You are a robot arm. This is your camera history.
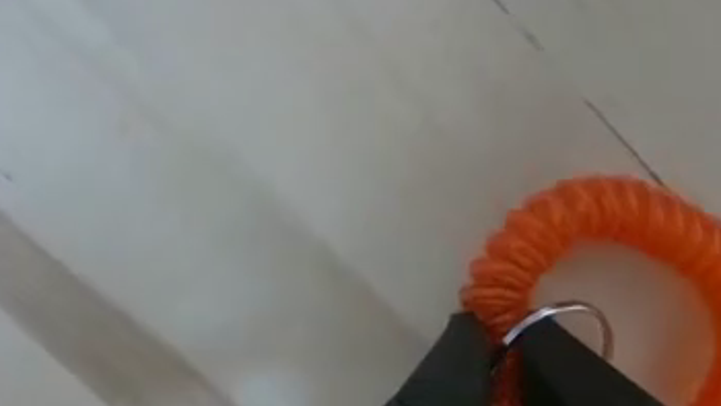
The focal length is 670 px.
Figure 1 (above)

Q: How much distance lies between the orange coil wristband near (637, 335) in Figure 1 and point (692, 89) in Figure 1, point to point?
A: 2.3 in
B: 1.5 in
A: B: 1.5 in
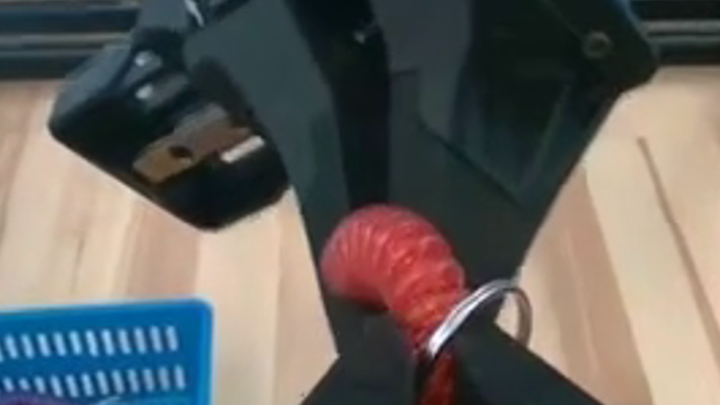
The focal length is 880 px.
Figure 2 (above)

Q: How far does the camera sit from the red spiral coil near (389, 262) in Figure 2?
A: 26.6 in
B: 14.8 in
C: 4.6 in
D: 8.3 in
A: C: 4.6 in
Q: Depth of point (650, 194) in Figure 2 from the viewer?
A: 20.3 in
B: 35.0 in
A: A: 20.3 in
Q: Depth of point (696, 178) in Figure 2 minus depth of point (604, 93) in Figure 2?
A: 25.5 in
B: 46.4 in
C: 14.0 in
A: C: 14.0 in
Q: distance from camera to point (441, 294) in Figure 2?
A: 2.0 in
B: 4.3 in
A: B: 4.3 in
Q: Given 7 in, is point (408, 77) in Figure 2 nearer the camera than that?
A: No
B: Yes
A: B: Yes
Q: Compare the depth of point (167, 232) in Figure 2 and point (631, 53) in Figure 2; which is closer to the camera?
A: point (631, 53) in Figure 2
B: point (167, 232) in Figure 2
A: A: point (631, 53) in Figure 2
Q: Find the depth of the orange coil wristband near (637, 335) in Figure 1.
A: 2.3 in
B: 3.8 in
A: B: 3.8 in
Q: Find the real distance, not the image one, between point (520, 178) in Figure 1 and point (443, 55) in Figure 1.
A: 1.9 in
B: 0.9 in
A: B: 0.9 in
